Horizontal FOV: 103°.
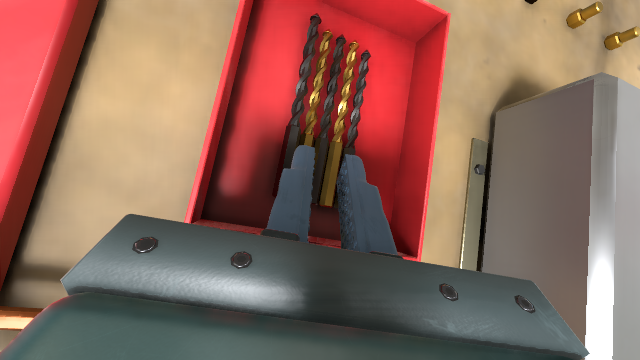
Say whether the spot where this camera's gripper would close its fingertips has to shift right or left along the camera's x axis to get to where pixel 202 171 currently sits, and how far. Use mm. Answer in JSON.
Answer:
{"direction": "left", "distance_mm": 63}

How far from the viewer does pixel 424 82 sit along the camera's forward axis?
0.645 feet

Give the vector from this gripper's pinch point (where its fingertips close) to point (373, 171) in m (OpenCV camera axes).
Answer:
(0.038, 0.002, 0.046)

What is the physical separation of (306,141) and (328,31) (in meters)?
0.084

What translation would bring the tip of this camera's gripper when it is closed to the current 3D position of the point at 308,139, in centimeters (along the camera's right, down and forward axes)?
(-1.2, -1.9, 2.3)

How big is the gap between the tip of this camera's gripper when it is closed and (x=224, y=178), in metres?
0.067

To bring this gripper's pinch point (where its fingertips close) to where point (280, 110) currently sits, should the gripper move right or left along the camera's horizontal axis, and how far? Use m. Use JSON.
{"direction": "left", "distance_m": 0.031}

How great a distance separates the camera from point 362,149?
0.197 metres

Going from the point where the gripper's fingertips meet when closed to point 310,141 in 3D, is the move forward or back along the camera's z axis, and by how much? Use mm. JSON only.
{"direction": "forward", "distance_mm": 23}

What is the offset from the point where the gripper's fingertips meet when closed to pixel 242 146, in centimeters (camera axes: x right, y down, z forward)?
(-5.5, -1.3, 1.8)

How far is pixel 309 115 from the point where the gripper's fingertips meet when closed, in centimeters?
4.7

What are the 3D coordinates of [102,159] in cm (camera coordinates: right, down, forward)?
(-12.6, -1.2, 14.9)

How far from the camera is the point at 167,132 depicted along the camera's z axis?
16.1cm

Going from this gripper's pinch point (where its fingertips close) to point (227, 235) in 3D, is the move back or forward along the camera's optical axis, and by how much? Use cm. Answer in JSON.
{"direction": "back", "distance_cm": 8.9}

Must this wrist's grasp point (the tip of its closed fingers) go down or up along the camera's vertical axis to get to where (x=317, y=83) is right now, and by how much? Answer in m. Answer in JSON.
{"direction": "up", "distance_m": 0.060}

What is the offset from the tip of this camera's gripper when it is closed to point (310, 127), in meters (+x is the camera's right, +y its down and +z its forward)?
(-0.010, -0.027, 0.025)

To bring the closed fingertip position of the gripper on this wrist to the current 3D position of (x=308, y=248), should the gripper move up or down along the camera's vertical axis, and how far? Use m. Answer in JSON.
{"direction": "down", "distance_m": 0.026}

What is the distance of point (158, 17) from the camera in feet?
0.539
